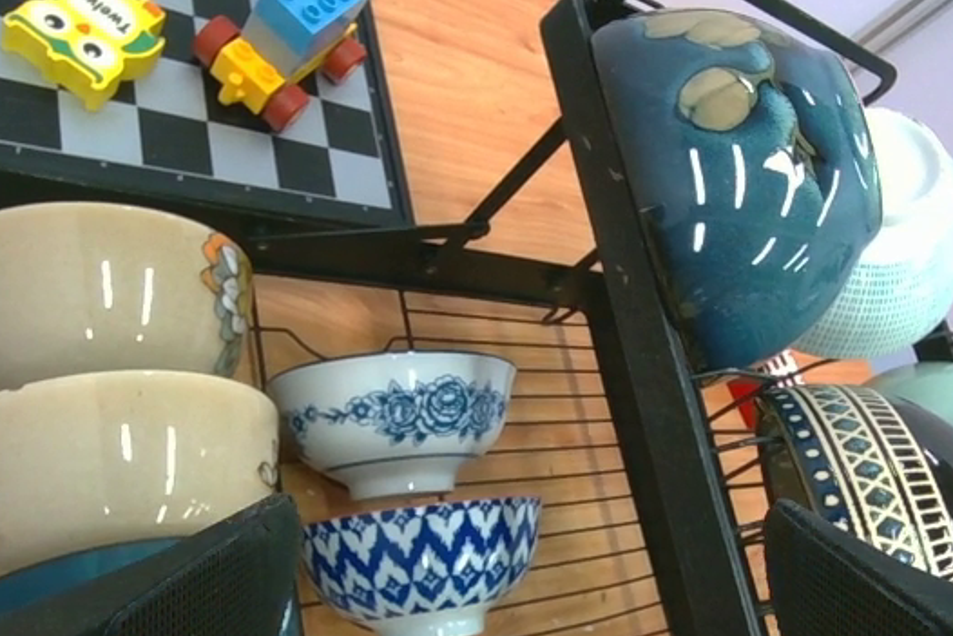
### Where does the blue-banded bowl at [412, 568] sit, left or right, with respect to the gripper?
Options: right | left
left

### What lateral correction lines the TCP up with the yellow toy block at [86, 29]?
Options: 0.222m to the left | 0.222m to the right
0.222m to the left

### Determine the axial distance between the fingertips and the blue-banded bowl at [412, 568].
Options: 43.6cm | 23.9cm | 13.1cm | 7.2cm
7.2cm

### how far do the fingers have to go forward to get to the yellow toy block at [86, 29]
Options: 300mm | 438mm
300mm

